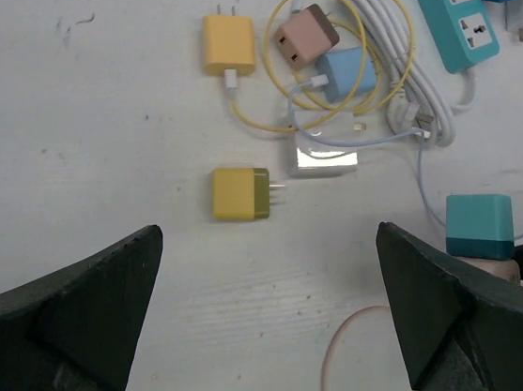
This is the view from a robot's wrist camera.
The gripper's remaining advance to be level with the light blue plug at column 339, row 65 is 204 mm.
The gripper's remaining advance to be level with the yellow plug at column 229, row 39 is 196 mm.
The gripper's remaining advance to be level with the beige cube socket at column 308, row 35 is 215 mm.
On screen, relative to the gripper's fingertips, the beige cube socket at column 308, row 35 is higher.
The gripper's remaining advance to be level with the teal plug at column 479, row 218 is 65 mm.
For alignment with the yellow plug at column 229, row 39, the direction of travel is left.
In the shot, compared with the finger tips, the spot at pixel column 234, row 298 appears lower.
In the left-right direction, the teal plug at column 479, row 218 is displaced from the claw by 143 mm right.
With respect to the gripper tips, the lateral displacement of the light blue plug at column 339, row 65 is 53 mm right.
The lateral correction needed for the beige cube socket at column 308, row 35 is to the right.
